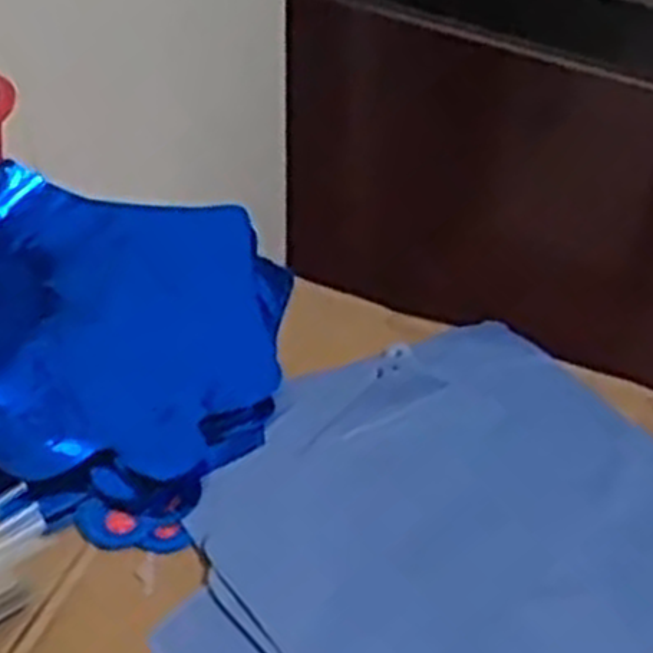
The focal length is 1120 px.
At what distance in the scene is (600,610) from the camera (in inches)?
21.30

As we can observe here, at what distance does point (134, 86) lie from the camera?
4.824ft

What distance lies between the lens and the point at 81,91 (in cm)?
147.8

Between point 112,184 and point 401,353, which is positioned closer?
point 401,353

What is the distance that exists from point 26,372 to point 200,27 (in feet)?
2.869

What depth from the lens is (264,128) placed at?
1471mm

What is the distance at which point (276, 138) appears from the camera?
58.31 inches

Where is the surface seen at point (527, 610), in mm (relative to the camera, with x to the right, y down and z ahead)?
(96, 136, 535)

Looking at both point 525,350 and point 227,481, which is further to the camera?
point 525,350

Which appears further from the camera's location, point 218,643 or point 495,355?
point 495,355

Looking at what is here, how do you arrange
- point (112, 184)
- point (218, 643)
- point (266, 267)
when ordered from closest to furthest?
1. point (218, 643)
2. point (266, 267)
3. point (112, 184)

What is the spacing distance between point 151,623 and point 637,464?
0.857 feet

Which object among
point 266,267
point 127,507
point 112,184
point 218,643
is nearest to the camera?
point 218,643

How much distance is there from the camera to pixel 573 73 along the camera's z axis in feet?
7.620

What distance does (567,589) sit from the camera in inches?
21.50

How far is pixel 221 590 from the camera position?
1.737ft

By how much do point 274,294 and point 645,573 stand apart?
0.859 feet

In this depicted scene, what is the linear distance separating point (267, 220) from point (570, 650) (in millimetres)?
1079

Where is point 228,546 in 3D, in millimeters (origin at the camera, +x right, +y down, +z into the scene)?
(-48, 108, 545)

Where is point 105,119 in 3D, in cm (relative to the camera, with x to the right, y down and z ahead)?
(-29.2, -27.1, 149.9)

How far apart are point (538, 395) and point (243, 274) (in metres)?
0.194

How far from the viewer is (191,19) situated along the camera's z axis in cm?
141.1

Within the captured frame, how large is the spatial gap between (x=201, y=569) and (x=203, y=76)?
3.313 feet
